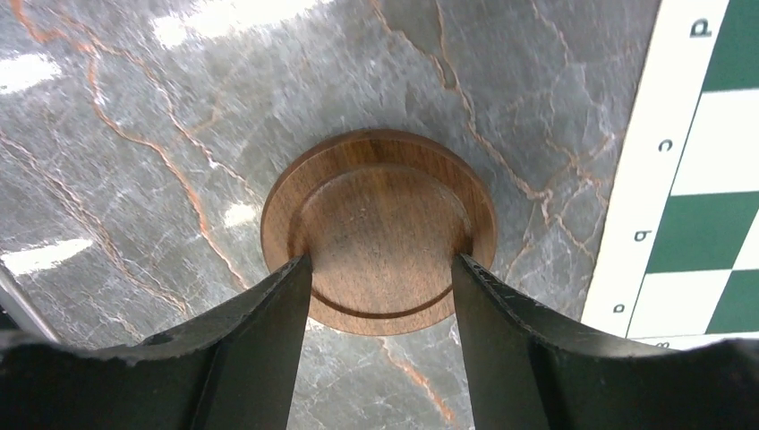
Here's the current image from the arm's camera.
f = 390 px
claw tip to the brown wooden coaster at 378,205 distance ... 2.7 cm.
